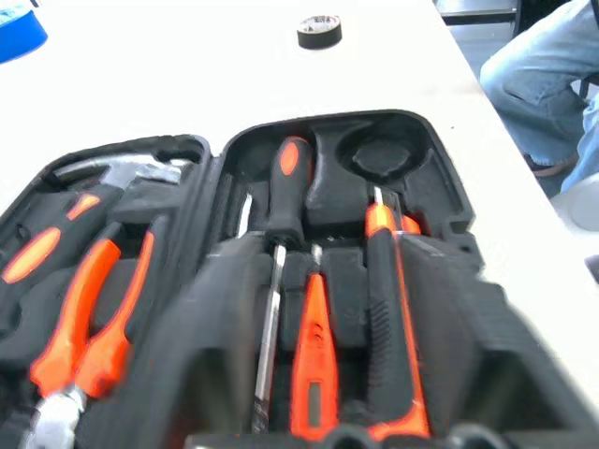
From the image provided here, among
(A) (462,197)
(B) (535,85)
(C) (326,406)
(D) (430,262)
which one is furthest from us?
(B) (535,85)

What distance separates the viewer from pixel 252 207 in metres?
0.23

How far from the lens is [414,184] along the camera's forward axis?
21.0 centimetres

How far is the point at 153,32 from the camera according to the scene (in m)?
0.52

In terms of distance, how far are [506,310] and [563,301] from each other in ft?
0.44

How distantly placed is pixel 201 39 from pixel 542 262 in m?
0.46

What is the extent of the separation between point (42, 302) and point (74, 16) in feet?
2.21

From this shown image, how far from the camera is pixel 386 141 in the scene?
248mm

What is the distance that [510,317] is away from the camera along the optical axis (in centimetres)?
7.3

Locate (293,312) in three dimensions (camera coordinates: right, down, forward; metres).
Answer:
(-0.002, 0.040, 0.172)

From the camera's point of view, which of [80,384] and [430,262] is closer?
[430,262]

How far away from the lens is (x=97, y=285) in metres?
0.20

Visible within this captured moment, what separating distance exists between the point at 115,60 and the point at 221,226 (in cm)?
39.1

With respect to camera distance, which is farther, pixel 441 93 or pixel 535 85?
pixel 535 85

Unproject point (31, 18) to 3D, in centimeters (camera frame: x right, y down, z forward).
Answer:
(-41.1, -32.4, 56.8)

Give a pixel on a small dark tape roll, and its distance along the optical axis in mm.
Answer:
[319,31], 391 mm

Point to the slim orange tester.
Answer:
(312, 355)

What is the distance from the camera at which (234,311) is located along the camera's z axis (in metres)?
0.08

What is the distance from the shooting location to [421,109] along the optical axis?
29.3 centimetres
